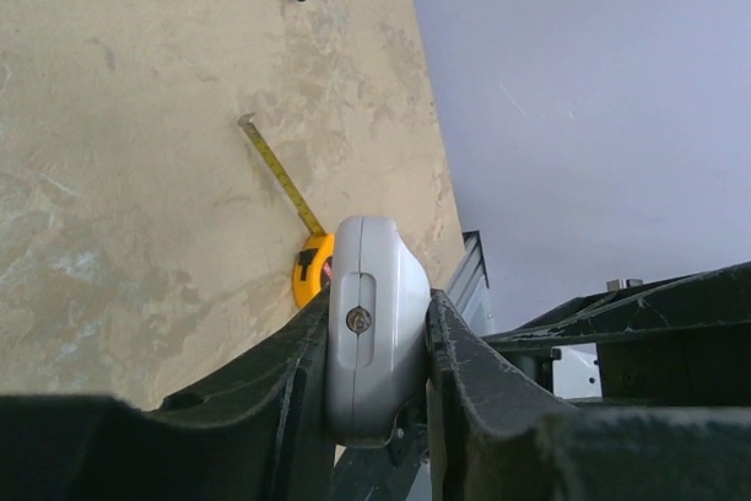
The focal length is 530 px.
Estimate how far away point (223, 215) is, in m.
0.338
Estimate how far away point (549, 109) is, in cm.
72.6
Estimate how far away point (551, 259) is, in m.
0.804
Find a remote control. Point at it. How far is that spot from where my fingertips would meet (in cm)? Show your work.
Where the fingertips would meet: at (385, 297), depth ≈ 14.8 cm
Remote control: at (374, 305), depth ≈ 10.8 cm
Ahead = object depth - fingertip depth = 10.8 - 14.8 = -4.0 cm
Right of the fingertips ≈ 0.0 cm
Down from the fingertips ≈ -0.5 cm
Distance = √(ahead² + right² + down²) = √((-4.0)² + 0.0² + (-0.5)²) = 4.0 cm
